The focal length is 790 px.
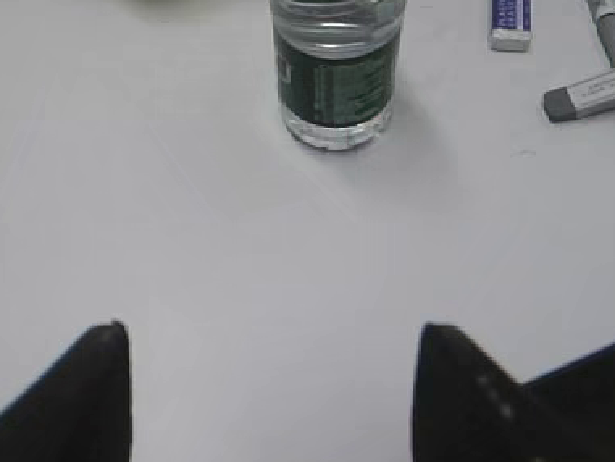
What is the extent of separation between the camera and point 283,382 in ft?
1.153

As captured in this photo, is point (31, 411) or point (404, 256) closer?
point (31, 411)

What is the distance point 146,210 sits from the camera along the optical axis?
1.274ft

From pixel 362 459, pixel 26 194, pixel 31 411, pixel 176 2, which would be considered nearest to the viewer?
pixel 31 411

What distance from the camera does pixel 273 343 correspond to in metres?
0.359

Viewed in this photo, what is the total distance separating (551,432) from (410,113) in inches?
13.13

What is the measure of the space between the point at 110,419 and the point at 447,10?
15.05 inches

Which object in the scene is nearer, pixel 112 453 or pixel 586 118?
pixel 112 453

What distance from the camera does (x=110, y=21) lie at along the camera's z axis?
44.2cm

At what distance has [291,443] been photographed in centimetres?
34.0

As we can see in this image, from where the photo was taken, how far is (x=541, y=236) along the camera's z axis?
0.381m

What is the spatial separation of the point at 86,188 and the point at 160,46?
0.314 ft

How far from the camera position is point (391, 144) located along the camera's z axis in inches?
15.93

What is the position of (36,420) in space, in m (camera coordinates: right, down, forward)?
(-0.030, 0.021, 0.088)

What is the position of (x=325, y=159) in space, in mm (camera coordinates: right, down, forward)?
(9, -36, 401)

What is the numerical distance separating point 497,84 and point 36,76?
24.9 centimetres

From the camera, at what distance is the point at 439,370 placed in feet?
0.348

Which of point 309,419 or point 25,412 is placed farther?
point 309,419

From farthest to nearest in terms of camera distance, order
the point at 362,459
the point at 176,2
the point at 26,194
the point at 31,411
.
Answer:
1. the point at 176,2
2. the point at 26,194
3. the point at 362,459
4. the point at 31,411

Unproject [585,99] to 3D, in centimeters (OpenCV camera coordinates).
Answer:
(13.7, -6.6, 40.3)

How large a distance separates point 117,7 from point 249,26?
0.261 feet

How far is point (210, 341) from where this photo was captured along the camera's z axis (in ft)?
1.179

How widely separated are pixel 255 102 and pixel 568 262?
0.172 meters
